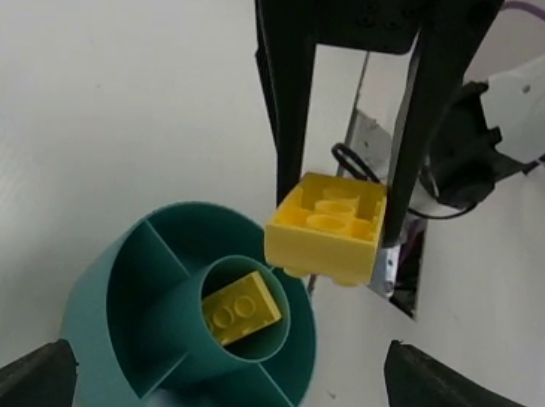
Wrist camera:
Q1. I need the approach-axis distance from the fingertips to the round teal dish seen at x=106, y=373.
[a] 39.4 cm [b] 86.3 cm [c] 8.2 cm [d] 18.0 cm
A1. [c] 8.2 cm

